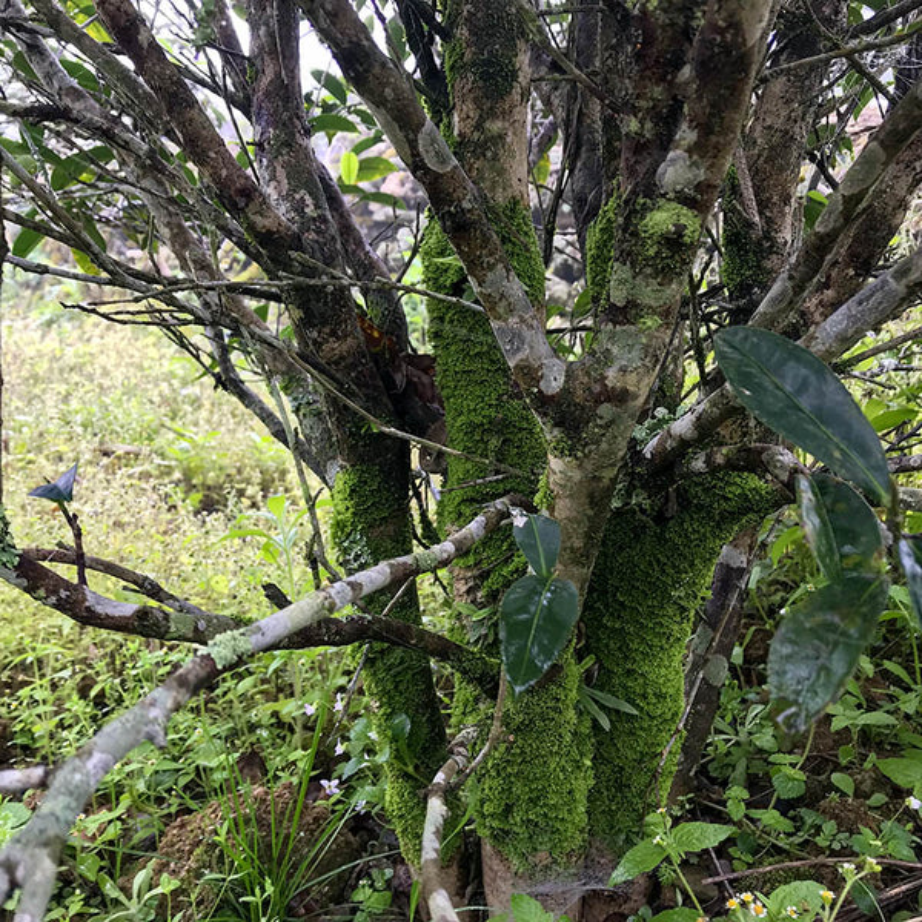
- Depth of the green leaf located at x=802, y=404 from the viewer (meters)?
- 0.503 metres.
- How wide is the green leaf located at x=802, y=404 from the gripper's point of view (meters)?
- 0.041 metres.
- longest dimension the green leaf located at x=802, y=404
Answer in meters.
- 0.115 metres.
